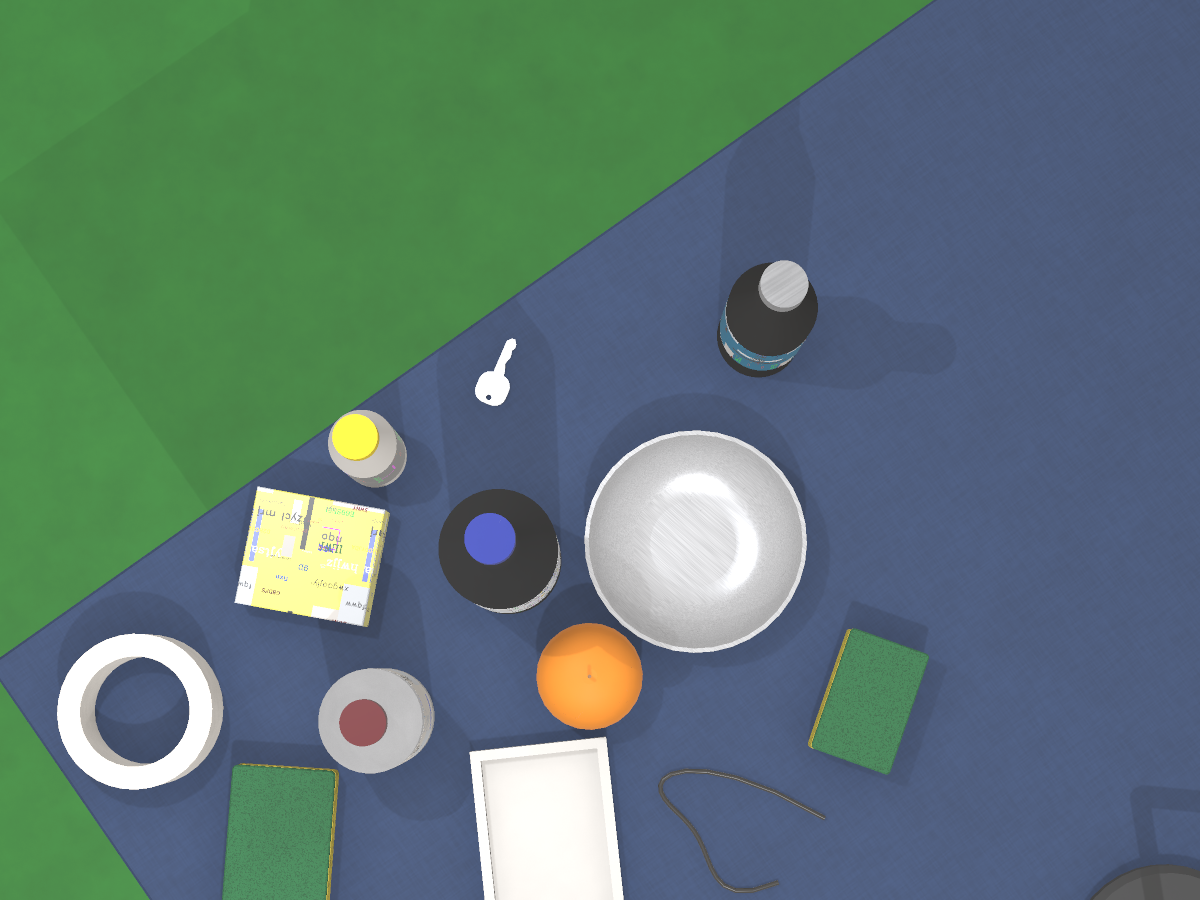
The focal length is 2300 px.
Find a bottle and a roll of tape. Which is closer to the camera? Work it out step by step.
Bottle: pixel (500, 551), depth ≈ 135.4 cm
Roll of tape: pixel (85, 727), depth ≈ 160.5 cm
Compare the depths: 135.4 < 160.5
Closer: bottle
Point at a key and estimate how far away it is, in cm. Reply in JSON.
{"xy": [496, 379], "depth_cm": 166.3}
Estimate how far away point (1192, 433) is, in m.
1.664
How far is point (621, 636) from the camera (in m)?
1.604
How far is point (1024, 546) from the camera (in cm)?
165.6
